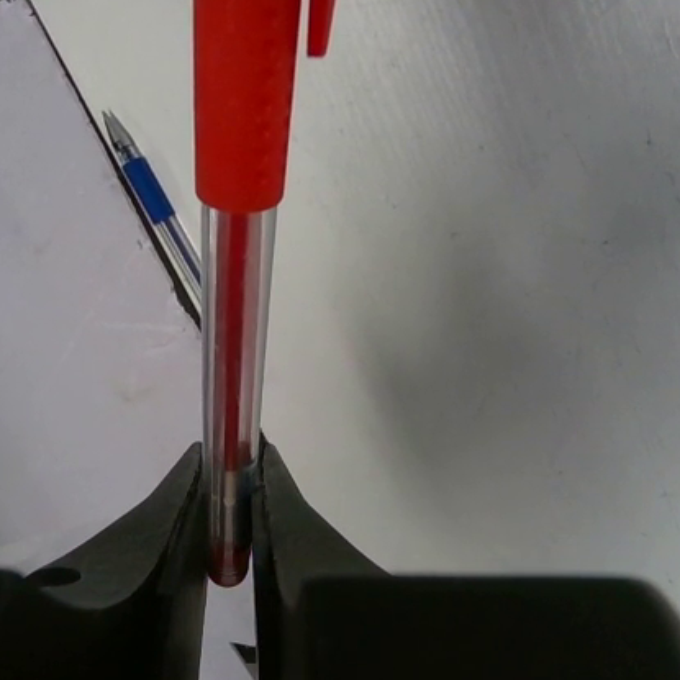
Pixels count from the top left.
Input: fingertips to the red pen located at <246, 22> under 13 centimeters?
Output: yes
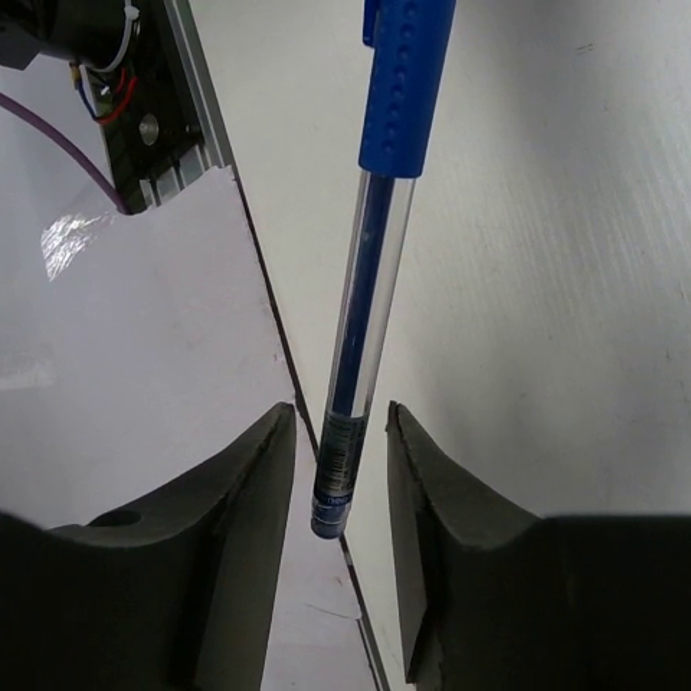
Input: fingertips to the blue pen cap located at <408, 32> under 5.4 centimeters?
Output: no
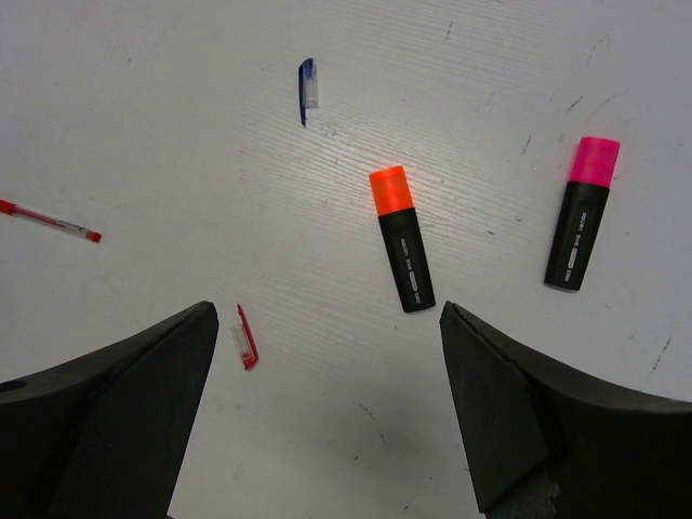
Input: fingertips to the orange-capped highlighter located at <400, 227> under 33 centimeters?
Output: yes
